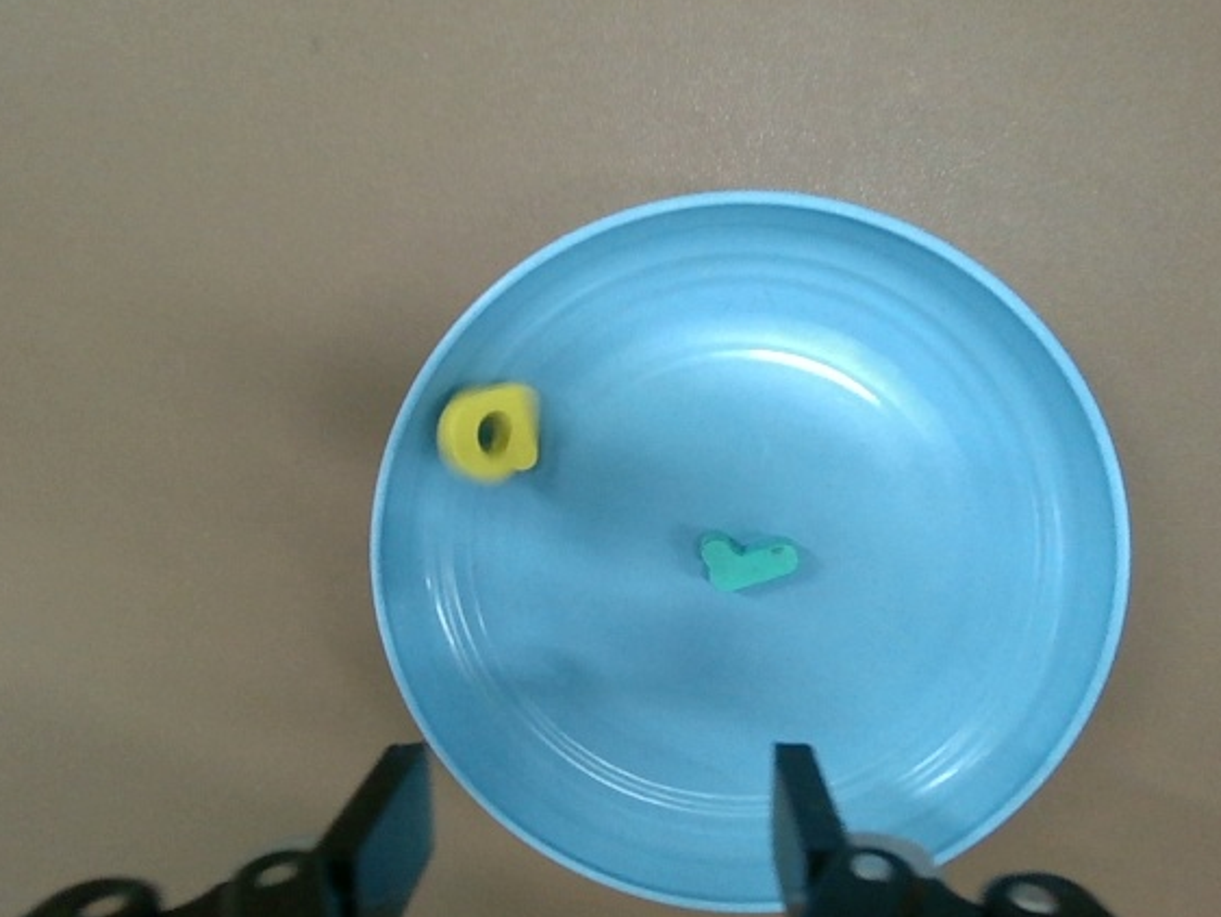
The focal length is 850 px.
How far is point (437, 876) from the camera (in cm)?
27.7
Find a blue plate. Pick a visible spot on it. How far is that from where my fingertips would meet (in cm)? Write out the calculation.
Where the fingertips would meet: pixel (599, 780), depth ≈ 16.4 cm
Blue plate: pixel (759, 366), depth ≈ 23.0 cm
Ahead = object depth − fingertip depth = 23.0 − 16.4 = 6.6 cm
Right of the fingertips ≈ 4.0 cm
Down from the fingertips ≈ -8.8 cm
Distance = √(ahead² + right² + down²) = √(6.6² + 4.0² + (-8.8)²) = 11.7 cm
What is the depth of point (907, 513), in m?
0.235
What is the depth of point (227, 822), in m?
0.279
